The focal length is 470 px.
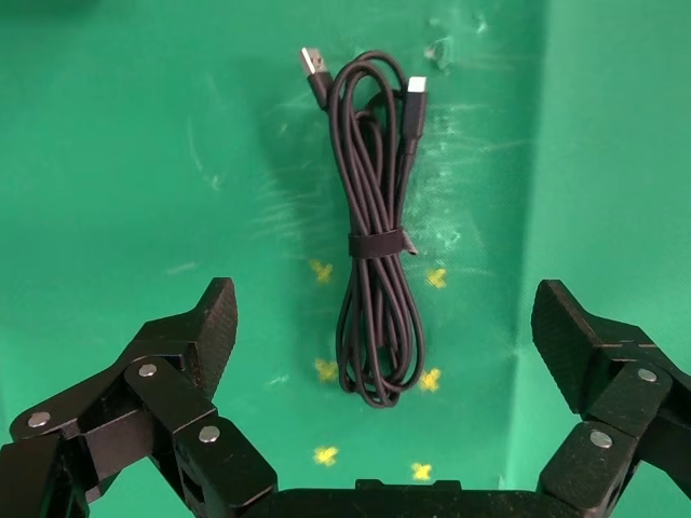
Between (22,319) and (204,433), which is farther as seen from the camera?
(22,319)

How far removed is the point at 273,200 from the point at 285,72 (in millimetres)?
68

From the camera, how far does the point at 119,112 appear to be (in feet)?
0.865

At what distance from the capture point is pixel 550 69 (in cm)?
23.1

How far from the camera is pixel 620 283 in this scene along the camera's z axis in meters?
0.249

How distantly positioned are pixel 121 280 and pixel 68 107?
0.101 m

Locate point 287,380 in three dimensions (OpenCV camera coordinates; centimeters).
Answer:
(-3.5, 7.4, 28.8)

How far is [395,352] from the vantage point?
0.262m

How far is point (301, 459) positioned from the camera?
0.979ft

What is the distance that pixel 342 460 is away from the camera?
29.5cm

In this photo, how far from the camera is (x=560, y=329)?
13.7cm

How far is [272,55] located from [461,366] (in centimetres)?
20.1

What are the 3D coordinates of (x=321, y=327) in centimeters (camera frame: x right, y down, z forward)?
(-1.4, 4.1, 27.8)

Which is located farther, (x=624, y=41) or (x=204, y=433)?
(x=624, y=41)

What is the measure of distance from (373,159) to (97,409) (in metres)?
0.179

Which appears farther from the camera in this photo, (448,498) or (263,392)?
(263,392)

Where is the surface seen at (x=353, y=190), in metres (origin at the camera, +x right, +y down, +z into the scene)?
(0.004, -0.035, 0.238)

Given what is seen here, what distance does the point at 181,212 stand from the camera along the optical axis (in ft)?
0.896

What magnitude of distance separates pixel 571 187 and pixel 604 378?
0.155 m

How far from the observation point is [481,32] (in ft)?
0.761

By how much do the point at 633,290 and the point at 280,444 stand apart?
22.7 centimetres
